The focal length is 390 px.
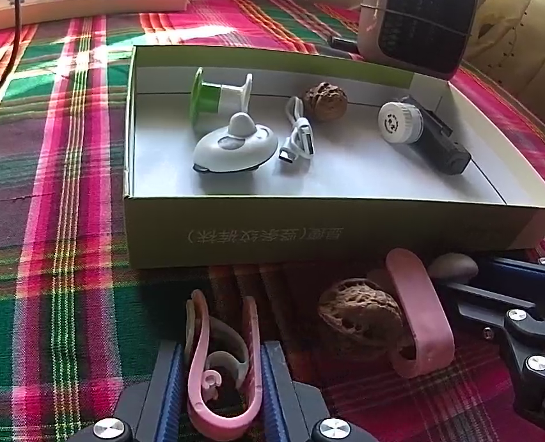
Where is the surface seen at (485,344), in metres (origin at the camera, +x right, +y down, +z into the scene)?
(0.099, 0.053, 0.155)

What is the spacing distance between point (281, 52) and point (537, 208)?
0.180m

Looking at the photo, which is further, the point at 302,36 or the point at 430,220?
the point at 302,36

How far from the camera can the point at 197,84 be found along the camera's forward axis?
20.2 centimetres

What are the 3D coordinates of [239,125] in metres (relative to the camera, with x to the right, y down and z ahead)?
(-0.015, -0.044, 0.179)

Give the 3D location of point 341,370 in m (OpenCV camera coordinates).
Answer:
(0.026, 0.053, 0.134)

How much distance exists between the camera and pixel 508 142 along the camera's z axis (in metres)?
0.233

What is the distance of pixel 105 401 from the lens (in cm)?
10.7

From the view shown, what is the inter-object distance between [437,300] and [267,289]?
6.6 centimetres

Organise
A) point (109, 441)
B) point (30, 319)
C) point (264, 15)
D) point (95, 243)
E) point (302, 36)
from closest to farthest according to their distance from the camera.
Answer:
point (109, 441) → point (30, 319) → point (95, 243) → point (302, 36) → point (264, 15)

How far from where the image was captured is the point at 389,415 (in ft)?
0.406

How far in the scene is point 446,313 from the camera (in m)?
0.149

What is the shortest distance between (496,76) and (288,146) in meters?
0.745

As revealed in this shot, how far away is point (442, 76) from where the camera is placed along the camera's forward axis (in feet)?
1.202

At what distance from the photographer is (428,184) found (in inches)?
9.05

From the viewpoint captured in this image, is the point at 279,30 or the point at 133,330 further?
the point at 279,30

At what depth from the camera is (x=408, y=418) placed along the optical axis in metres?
0.124

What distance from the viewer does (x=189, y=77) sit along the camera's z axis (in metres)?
0.234

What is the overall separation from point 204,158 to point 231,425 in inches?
4.59

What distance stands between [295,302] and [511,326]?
8.3 cm

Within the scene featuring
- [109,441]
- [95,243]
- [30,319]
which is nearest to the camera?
[109,441]

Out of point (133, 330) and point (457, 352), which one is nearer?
point (133, 330)

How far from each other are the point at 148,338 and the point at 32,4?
0.398 m
